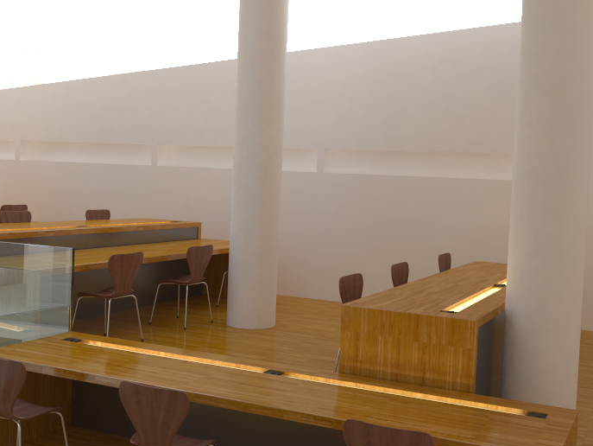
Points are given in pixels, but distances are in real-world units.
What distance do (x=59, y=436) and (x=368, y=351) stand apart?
2083 mm

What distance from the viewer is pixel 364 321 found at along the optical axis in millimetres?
4191

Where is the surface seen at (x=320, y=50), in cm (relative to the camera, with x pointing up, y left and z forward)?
(186, -26, 825)

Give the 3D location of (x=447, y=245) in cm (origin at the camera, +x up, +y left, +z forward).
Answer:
(-22, -153, 769)

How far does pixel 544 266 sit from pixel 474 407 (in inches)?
37.8

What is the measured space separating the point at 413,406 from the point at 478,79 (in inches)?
183

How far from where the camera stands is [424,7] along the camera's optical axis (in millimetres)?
7849

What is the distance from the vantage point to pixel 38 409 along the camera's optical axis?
4.18 metres

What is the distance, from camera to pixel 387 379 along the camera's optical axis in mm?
4144

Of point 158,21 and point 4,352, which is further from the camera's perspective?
point 158,21

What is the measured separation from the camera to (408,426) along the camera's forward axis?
3.35 meters

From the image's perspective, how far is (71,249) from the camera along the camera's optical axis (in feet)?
16.7

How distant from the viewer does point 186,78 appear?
9.03m

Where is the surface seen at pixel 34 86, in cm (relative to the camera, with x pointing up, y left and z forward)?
(177, 340, 1009)

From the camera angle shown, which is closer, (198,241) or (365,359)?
(365,359)

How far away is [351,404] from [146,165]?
6.23 metres

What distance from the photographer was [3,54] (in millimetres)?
10473

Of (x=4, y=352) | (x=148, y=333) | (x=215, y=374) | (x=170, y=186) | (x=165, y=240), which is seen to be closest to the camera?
(x=215, y=374)

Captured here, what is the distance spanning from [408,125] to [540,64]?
146 inches

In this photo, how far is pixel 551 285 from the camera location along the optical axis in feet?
13.6

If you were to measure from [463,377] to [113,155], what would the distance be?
22.6ft

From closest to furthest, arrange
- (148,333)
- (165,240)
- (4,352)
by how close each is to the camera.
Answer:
(4,352)
(148,333)
(165,240)
